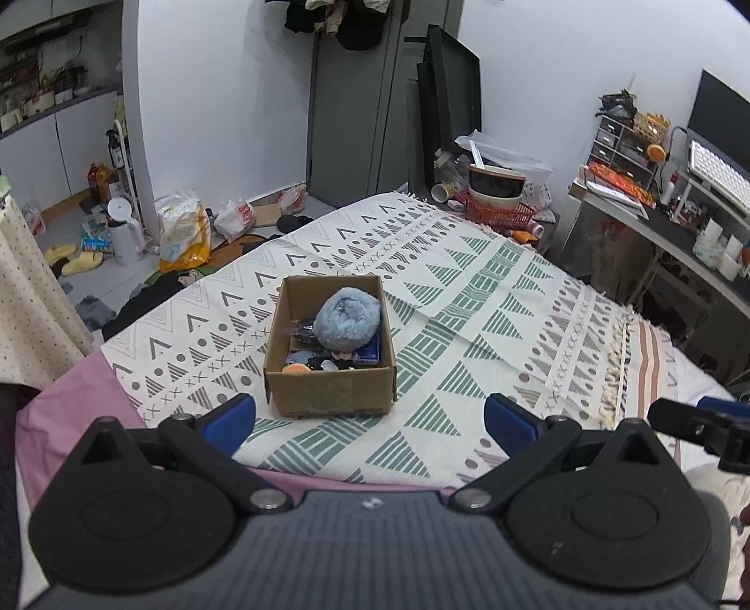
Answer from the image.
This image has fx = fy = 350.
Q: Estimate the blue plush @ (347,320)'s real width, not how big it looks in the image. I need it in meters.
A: Looks like 0.078 m.
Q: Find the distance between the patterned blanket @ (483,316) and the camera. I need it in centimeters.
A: Maybe 61.8 cm.
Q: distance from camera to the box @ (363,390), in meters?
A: That's 0.413 m.
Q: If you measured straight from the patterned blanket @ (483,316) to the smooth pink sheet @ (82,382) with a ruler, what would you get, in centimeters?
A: Best guess: 72.6 cm.
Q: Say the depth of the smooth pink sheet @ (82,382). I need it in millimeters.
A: 430 mm from the camera.
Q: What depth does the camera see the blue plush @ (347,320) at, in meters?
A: Close to 0.467 m.
